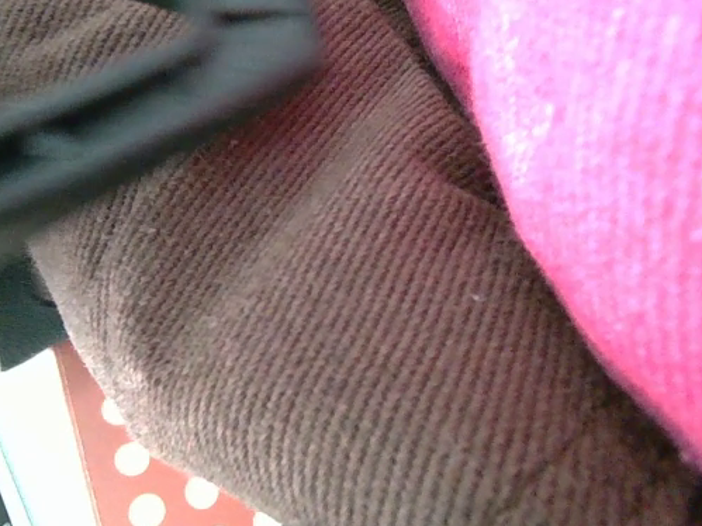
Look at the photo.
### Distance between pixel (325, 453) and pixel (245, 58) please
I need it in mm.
The vector from pixel (325, 453) to pixel (245, 58) has a length of 43 mm.

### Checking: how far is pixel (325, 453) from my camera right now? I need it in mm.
In this image, the depth of pixel (325, 453) is roughly 57 mm.

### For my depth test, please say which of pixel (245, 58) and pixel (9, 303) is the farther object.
Measured from the camera, the farther of pixel (245, 58) and pixel (9, 303) is pixel (9, 303).

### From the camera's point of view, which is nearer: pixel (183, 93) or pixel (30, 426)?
The nearer to the camera, of pixel (183, 93) and pixel (30, 426), is pixel (183, 93).

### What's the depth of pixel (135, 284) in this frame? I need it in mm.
Pixel (135, 284) has a depth from the camera of 67 mm.

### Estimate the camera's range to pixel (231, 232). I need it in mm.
The range from the camera to pixel (231, 232) is 69 mm.

